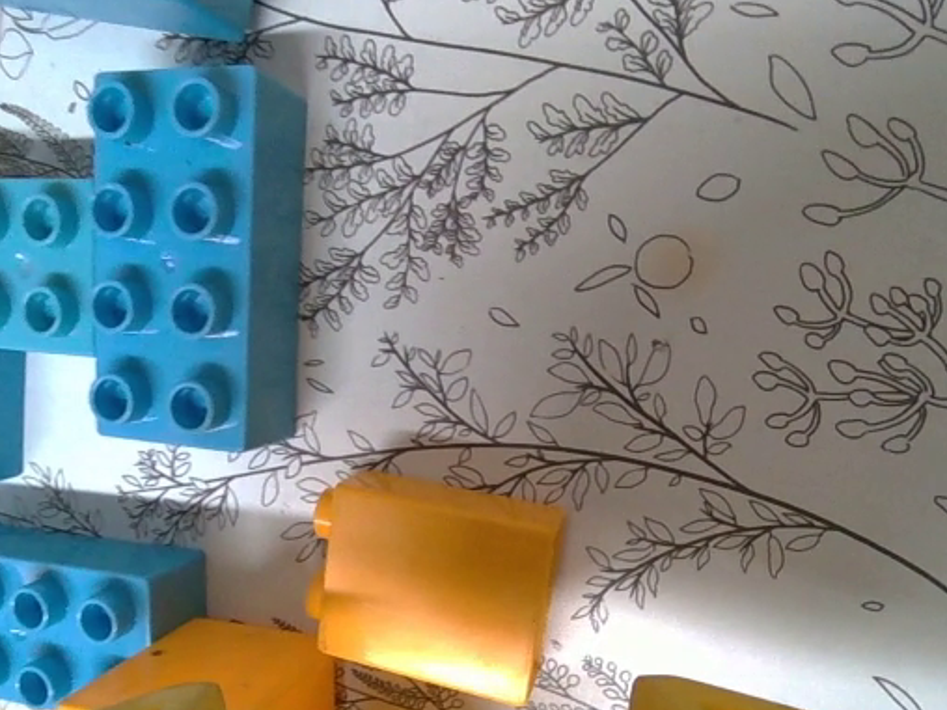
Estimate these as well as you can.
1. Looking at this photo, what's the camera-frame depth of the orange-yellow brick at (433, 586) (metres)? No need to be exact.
Close to 0.12 metres.
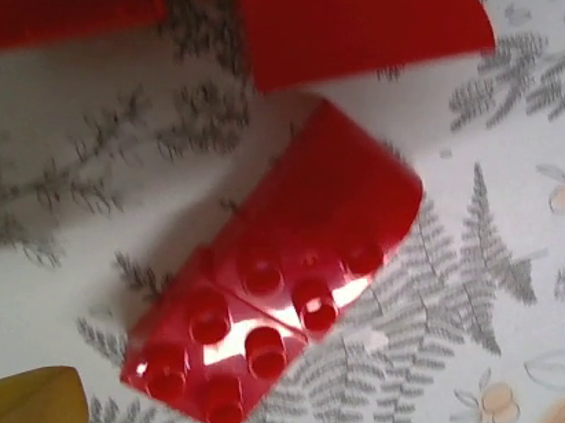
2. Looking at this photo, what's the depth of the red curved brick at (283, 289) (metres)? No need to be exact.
Close to 0.12 metres.
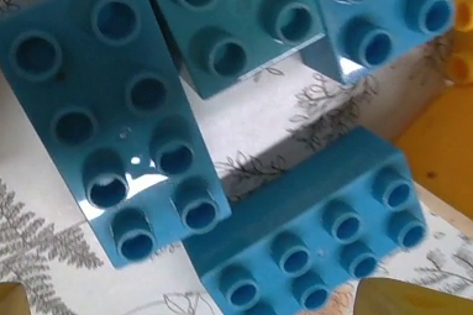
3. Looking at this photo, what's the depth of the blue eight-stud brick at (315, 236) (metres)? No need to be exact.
Close to 0.13 metres.
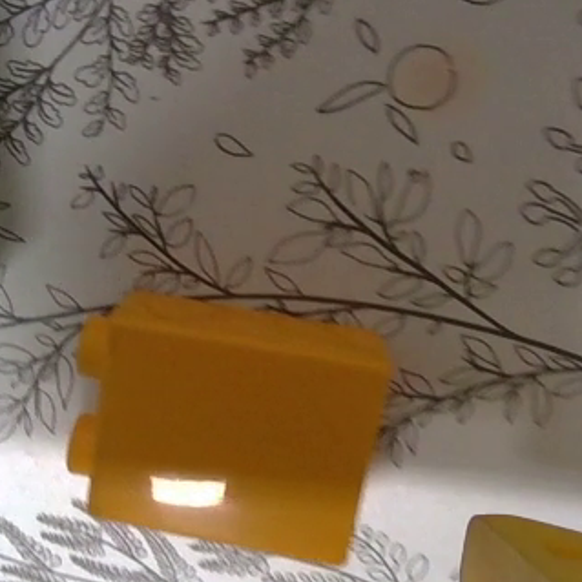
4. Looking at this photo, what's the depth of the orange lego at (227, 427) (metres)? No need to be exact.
Close to 0.10 metres.
